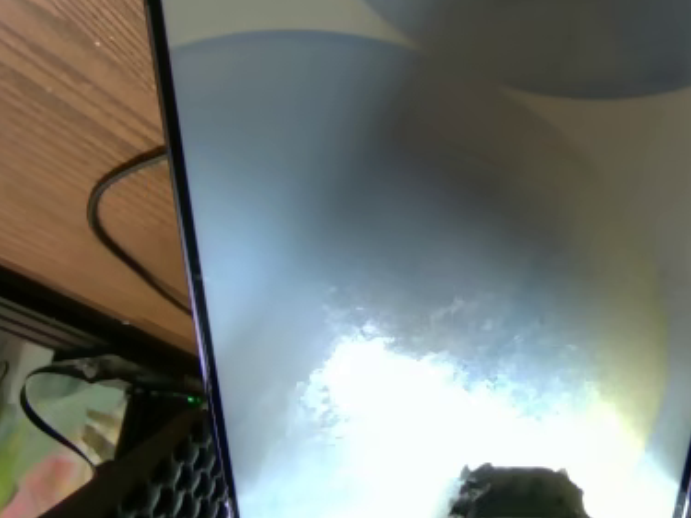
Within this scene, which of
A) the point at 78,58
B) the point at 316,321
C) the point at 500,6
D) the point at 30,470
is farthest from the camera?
the point at 30,470

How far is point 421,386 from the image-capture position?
0.274 feet

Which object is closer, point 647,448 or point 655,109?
point 655,109

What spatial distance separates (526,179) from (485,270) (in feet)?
0.042

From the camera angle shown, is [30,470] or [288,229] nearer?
[288,229]

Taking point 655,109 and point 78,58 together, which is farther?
point 78,58

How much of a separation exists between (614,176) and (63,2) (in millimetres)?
220

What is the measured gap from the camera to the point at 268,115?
0.233 feet

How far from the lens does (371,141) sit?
0.070m

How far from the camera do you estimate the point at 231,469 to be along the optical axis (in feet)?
0.316

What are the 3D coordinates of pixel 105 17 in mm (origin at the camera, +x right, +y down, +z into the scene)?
(-85, -88, 228)

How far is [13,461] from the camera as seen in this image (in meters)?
1.396

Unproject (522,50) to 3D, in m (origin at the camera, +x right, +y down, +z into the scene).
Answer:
(0.019, -0.023, 0.062)

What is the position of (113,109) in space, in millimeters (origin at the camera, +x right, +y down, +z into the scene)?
(-98, -65, 273)

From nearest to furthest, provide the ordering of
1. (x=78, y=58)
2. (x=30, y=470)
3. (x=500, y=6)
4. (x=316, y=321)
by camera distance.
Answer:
(x=500, y=6), (x=316, y=321), (x=78, y=58), (x=30, y=470)

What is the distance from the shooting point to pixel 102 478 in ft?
0.247

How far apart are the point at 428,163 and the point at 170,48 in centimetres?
3.2

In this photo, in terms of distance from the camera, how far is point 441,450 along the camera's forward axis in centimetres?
8.8

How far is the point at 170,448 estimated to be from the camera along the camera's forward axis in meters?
0.082

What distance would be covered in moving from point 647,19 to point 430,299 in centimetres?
4.2

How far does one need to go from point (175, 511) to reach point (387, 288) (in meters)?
0.040

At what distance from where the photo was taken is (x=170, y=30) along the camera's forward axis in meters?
0.069

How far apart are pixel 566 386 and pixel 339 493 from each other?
1.54 inches
